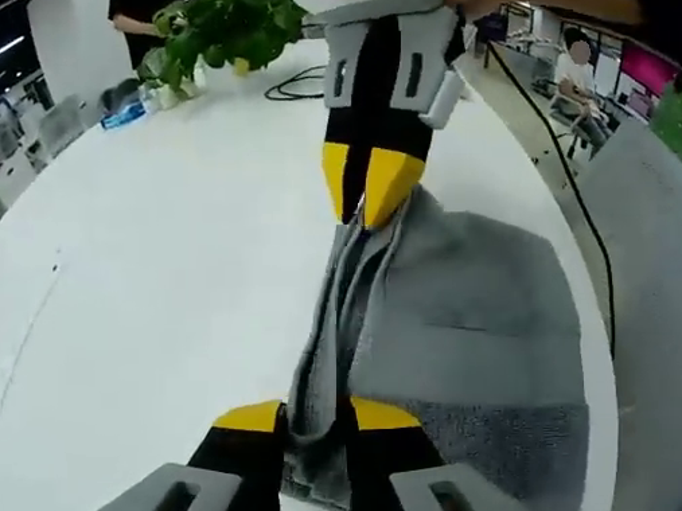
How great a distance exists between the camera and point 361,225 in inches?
6.41

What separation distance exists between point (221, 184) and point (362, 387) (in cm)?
26.5

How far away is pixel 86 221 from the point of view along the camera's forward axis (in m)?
0.270

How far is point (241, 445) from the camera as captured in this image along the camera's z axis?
0.064 metres

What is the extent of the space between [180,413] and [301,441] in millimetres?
103

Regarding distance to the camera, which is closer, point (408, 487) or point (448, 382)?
point (408, 487)

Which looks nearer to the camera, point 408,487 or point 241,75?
point 408,487

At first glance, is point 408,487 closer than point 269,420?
Yes

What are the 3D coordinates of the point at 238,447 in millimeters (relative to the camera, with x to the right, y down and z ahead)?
(-28, 54, 63)

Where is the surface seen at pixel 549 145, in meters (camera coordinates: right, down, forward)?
(2.209, -1.187, 2.256)

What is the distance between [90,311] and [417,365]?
27.1cm

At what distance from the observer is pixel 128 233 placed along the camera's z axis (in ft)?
0.811

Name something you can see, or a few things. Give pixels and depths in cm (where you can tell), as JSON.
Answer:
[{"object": "white table", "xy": [135, 281], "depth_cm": 20.5}, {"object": "potted plant", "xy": [229, 26]}, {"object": "grey towel", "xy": [484, 322], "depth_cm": 13.6}, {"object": "black cable", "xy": [307, 74]}]

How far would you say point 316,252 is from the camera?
0.225 m

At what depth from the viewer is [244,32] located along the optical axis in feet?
1.314

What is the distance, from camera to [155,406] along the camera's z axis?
5.45 inches

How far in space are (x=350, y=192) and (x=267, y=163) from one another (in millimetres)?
192

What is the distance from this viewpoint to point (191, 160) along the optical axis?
0.338 m
